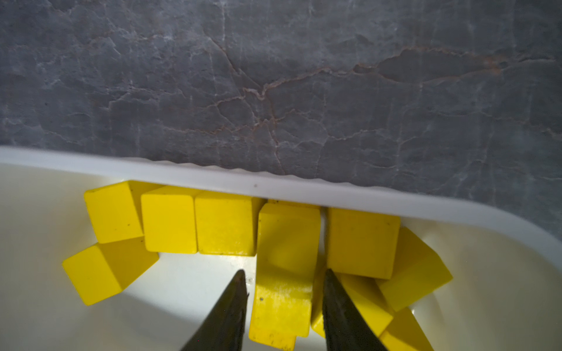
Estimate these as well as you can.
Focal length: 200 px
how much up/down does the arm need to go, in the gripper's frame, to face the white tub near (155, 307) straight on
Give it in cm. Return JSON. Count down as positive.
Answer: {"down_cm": 6.4}
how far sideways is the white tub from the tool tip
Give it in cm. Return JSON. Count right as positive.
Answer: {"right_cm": -9.6}
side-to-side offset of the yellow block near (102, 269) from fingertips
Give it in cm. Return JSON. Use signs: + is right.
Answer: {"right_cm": -10.2}
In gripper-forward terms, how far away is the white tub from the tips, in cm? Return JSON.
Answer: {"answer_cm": 2.6}
